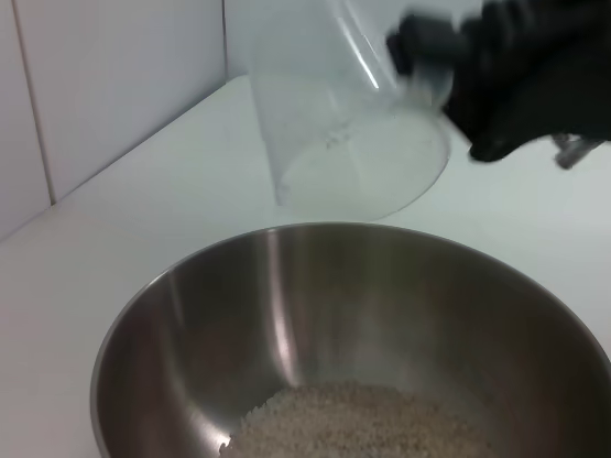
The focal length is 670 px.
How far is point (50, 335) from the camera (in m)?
0.44
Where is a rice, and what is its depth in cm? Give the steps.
Pixel: (348, 420)
Endpoints: (241, 420), (461, 420)
Size in the image = 461 - 241 = 220 px
True size ≈ 11.8 cm
Distance from the camera = focal length · true size / size in the image = 670 · 11.8 / 220 = 35.9 cm
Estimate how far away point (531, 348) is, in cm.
33.5
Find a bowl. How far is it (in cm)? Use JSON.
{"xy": [272, 309], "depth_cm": 38.6}
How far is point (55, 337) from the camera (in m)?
0.44
